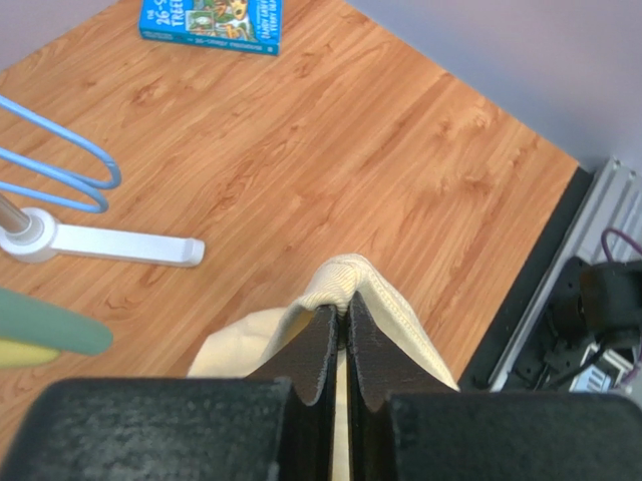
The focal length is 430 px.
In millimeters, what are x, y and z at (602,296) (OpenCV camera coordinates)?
(290, 57, 425)

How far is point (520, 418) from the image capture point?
31 millimetres

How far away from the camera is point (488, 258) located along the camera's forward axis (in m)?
0.58

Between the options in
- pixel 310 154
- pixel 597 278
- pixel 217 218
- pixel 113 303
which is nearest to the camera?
pixel 597 278

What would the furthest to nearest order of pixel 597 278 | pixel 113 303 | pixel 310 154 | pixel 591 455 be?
pixel 310 154 > pixel 113 303 > pixel 597 278 > pixel 591 455

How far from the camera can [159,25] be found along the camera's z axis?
2.056 feet

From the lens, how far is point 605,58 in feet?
1.89

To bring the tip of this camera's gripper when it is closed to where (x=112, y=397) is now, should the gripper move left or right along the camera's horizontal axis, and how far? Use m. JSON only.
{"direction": "left", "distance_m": 0.024}

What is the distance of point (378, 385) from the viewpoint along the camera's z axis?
7.2 cm

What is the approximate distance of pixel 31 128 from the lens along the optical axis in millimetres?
562

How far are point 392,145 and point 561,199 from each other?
0.892ft

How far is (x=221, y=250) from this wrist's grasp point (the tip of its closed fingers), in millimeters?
405

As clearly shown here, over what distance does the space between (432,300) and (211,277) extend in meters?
0.27

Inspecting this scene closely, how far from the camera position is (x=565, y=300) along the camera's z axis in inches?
20.81

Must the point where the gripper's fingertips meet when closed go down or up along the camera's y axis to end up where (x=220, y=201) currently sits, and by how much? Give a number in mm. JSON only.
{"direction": "up", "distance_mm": 69}

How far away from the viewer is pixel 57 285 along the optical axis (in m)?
0.49

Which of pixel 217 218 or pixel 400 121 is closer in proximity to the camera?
pixel 217 218

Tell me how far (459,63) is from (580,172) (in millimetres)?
266

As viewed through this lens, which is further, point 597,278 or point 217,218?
point 217,218

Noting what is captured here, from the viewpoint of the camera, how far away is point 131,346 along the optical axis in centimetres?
47.8

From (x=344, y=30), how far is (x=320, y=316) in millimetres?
689

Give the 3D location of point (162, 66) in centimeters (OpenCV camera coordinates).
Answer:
(-22.4, -24.6, 62.5)

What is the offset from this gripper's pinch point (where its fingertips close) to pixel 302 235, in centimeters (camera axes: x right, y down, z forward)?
(-3.1, -2.5, 40.4)

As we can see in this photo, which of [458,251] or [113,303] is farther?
[458,251]

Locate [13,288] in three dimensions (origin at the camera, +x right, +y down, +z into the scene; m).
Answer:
(-0.333, 0.052, 0.486)

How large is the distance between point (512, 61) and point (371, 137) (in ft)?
0.86

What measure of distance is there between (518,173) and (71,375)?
63.3 cm
